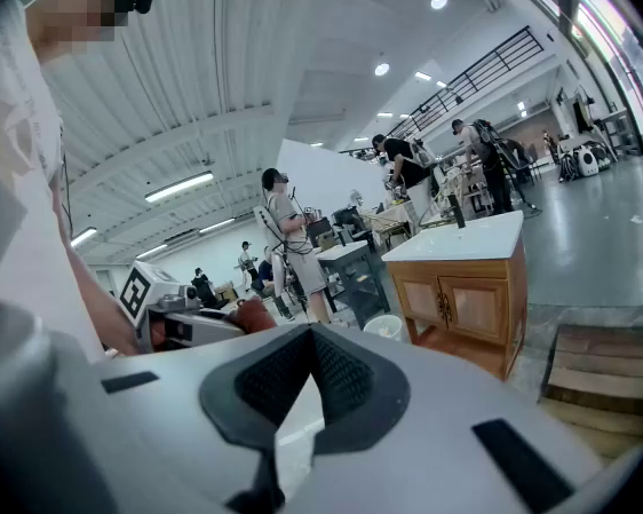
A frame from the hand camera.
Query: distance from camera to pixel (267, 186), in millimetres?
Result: The camera is 1584 mm from pixel (267, 186).
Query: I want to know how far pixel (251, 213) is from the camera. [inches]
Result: It's 189.5 in away.
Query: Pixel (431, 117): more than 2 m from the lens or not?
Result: yes
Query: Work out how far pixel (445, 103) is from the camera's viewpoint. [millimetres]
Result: About 3741 mm.
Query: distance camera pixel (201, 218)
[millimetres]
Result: The depth is 4240 mm.
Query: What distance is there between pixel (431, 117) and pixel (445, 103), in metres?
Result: Around 0.679 m.
